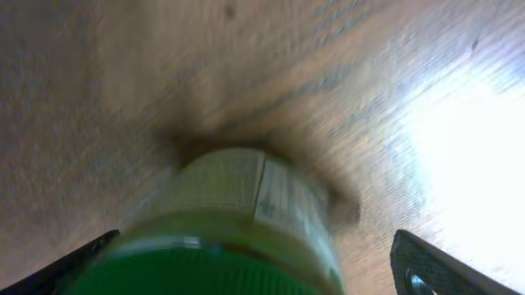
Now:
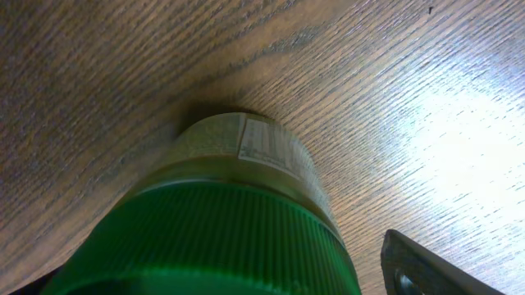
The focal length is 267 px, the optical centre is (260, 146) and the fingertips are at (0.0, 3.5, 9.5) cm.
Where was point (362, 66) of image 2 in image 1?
[399, 106]
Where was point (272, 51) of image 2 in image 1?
[300, 93]
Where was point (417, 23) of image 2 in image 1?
[459, 59]
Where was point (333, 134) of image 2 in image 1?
[366, 177]
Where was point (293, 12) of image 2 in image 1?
[322, 53]
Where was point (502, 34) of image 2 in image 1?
out of view
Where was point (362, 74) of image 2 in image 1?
[398, 114]
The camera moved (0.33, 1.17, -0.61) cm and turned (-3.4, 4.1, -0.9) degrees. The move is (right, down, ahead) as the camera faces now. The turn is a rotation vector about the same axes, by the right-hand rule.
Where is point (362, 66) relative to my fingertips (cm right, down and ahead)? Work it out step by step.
Same point in image 1: (399, 106)
Lens distortion: small
Without the rotation = (399, 106) rotated by (3.4, -4.1, 0.9) degrees = (378, 93)
Parallax in y = 93 - 66 = 27 px
Pixels from centre = 93 - 146 = -53 px
Depth = (focal length * move down - pixels from centre * move ahead) / parallax = (267 * 1.17 - (-53) * (-0.61)) / 27 = (312.39 - 32.33) / 27 = 280.06 / 27 = 10.4 cm
Right of the camera = (x - centre x) * depth / focal length = (362 - 260) * 10.4 / 267 = 4.0 cm
Down from the camera = (y - centre y) * depth / focal length = (66 - 146) * 10.4 / 267 = -3.1 cm
From the fingertips = (right, down, depth) - fingertips = (4.0, -3.1, 10.4) - (0.0, 3.5, 9.5) = (4.0, -6.6, 0.9) cm
Is that point where the fingertips would close? no
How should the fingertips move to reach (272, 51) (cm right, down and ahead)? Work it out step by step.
Same point in image 1: (300, 93)
Lens distortion: small
Without the rotation = (300, 93) rotated by (3.4, -4.1, 0.9) degrees = (282, 77)
Parallax in y = 77 - 51 = 26 px
Pixels from centre = 77 - 146 = -69 px
Depth = (focal length * move down - pixels from centre * move ahead) / parallax = (267 * 1.17 - (-69) * (-0.61)) / 26 = (312.39 - 42.09) / 26 = 270.3 / 26 = 10.4 cm
Right of the camera = (x - centre x) * depth / focal length = (272 - 260) * 10.4 / 267 = 0.5 cm
Down from the camera = (y - centre y) * depth / focal length = (51 - 146) * 10.4 / 267 = -3.7 cm
From the fingertips = (right, down, depth) - fingertips = (0.5, -3.7, 10.4) - (0.0, 3.5, 9.5) = (0.5, -7.2, 0.9) cm
Is that point where the fingertips would close? no
